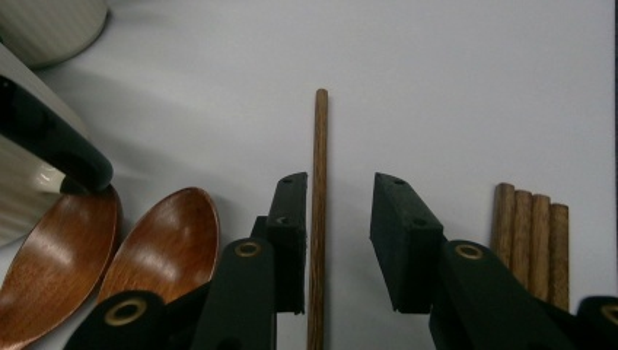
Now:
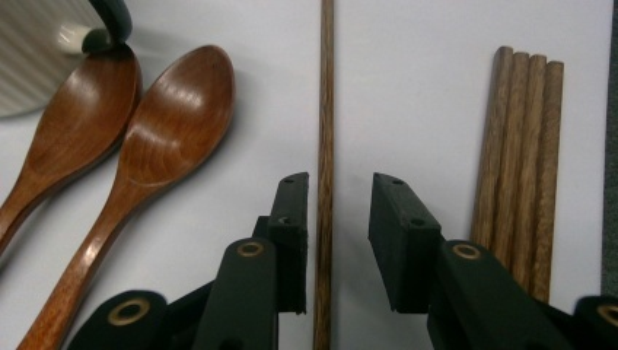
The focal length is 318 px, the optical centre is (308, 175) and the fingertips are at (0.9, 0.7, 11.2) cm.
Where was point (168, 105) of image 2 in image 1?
[149, 250]
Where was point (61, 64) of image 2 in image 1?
[38, 202]
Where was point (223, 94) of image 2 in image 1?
[209, 239]
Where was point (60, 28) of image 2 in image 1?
[37, 171]
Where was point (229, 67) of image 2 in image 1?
[212, 207]
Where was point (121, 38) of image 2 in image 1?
[101, 185]
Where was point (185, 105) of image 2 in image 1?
[167, 251]
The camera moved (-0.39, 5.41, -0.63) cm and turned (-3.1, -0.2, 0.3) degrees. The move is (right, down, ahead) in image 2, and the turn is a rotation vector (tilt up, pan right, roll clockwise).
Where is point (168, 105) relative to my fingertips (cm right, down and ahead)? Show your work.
Match in image 1: (149, 250)
Lens distortion: small
Without the rotation = (149, 250) rotated by (3.1, 0.2, -0.3) degrees = (153, 233)
Parallax in y = 233 - 105 = 128 px
Pixels from centre = 233 - 175 = 58 px
Depth = (focal length × move down - pixels from centre × move ahead) / parallax = (318 × 5.41 - 58 × (-0.63)) / 128 = (1720.38 - (-36.54)) / 128 = 1756.92 / 128 = 13.7 cm
Right of the camera = (x - centre x) × depth / focal length = (168 - 308) × 13.7 / 318 = -6.0 cm
Down from the camera = (y - centre y) × depth / focal length = (105 - 175) × 13.7 / 318 = -3.0 cm
Offset = (right, down, depth) - fingertips = (-6.0, -3.0, 13.7) - (0.9, 0.7, 11.2) = (-6.9, -3.7, 2.5) cm
If I closed now, would that point be between the fingertips? no
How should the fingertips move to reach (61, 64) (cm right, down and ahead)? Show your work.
Match in image 1: (38, 202)
Lens distortion: small
Without the rotation = (38, 202) rotated by (3.1, 0.2, -0.3) degrees = (41, 186)
Parallax in y = 186 - 64 = 122 px
Pixels from centre = 186 - 175 = 11 px
Depth = (focal length × move down - pixels from centre × move ahead) / parallax = (318 × 5.41 - 11 × (-0.63)) / 122 = (1720.38 - (-6.93)) / 122 = 1727.31 / 122 = 14.2 cm
Right of the camera ≈ -11.2 cm
Down from the camera ≈ -5.0 cm
Offset = (right, down, depth) - fingertips = (-11.2, -5.0, 14.2) - (0.9, 0.7, 11.2) = (-12.1, -5.7, 3.0) cm
If I closed now, would that point be between the fingertips? no
